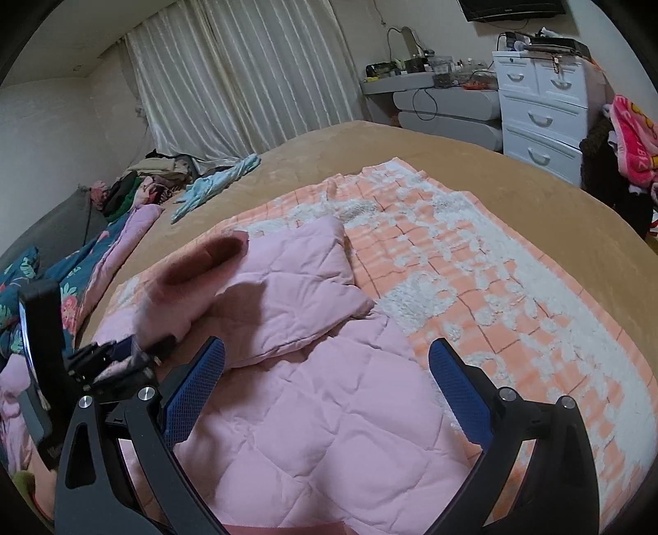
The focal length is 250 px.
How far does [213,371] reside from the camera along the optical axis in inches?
3.83

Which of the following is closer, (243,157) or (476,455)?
(476,455)

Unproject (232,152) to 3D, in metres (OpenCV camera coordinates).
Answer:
(-0.995, -1.239, 2.333)

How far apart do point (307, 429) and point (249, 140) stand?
271.6 centimetres

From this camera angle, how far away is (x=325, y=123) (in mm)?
2387

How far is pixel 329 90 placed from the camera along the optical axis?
85.41 inches

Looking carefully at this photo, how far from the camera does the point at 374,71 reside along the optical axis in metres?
2.066

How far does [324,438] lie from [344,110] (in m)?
2.862

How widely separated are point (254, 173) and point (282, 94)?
1.725 meters

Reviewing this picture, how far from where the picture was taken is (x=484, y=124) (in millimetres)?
1027

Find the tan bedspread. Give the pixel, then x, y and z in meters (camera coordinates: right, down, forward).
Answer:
(411,152), at (0.240, -0.336, 0.634)

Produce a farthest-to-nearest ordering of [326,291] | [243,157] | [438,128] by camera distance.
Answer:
[243,157] > [438,128] > [326,291]

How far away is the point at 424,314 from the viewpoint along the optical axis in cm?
24.4

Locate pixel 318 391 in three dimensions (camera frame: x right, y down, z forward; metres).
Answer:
(-0.008, 0.105, 0.201)

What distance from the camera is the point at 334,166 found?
28.29 inches

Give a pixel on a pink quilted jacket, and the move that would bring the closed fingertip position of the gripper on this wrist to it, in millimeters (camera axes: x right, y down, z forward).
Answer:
(312, 411), offset (-13, 81, 57)

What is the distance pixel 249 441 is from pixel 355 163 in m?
0.706

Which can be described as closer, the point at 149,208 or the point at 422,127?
the point at 149,208

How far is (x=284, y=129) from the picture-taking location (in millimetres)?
2339

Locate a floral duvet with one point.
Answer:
(61, 280)

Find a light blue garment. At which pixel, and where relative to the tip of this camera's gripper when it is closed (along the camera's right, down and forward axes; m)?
[214,185], offset (-0.510, -0.419, 0.886)

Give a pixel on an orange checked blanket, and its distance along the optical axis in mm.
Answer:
(472, 280), 254 mm
